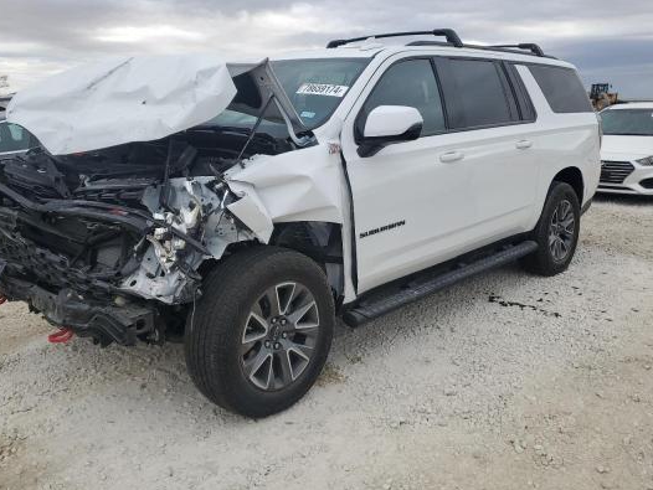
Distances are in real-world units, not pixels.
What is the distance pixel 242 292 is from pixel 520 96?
3.32 m

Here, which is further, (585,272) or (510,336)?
(585,272)

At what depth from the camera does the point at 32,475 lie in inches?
119

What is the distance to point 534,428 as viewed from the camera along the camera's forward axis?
3462mm

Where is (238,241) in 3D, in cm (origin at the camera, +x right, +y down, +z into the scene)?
(-43, -2, 319)

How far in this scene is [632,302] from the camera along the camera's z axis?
5.43 meters

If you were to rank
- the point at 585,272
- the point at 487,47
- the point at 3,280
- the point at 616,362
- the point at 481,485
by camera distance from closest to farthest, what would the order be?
1. the point at 481,485
2. the point at 3,280
3. the point at 616,362
4. the point at 487,47
5. the point at 585,272

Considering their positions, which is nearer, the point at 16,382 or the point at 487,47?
the point at 16,382

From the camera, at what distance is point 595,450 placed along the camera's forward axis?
3.26 m

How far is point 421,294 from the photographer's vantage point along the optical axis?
13.9ft

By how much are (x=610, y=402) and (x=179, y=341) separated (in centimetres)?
243

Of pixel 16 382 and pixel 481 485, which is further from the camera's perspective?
pixel 16 382

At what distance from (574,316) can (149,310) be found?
3.42m

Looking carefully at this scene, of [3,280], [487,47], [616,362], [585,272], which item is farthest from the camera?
[585,272]

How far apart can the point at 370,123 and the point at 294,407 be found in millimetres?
1639

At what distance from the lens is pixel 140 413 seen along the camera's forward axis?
358 centimetres

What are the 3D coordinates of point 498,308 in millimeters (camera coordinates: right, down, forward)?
(1369, 504, 5235)

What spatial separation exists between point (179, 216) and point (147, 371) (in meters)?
1.44

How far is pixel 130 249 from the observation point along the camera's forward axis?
3075mm

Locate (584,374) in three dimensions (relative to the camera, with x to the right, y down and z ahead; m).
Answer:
(1.60, 0.80, 4.11)

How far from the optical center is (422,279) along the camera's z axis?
4.54 m

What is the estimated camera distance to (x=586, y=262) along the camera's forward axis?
21.6ft

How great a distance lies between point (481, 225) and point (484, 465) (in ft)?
6.90
